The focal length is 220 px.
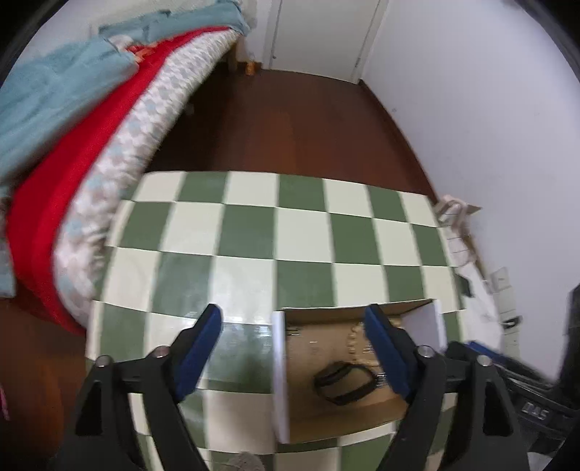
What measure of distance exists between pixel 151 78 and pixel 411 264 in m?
0.800

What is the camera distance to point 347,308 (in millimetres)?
191

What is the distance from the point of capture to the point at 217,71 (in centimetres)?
145.4

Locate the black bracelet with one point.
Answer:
(344, 384)

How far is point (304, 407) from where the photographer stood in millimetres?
199

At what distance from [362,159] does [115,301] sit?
120.3cm

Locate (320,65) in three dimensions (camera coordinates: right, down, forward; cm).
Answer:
(26.4, -167.2, 154.1)

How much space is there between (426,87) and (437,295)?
1318mm

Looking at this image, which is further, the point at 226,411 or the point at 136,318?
the point at 136,318

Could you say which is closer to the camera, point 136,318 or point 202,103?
point 136,318

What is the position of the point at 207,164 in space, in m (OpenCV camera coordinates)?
(-0.381, -0.368, 0.906)

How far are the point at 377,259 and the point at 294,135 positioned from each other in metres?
1.011

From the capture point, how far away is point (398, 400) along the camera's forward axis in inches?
7.75

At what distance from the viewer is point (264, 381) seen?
0.681 ft

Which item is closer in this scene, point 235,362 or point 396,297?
point 235,362

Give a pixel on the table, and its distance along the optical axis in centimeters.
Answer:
[254, 232], 28.7 centimeters

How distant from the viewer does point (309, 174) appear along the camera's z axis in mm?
970

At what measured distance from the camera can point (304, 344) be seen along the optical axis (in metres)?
0.232

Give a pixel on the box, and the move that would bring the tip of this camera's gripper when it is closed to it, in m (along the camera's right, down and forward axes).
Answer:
(326, 413), offset (0.040, 0.156, 0.067)

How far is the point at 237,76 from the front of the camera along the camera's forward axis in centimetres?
142.8
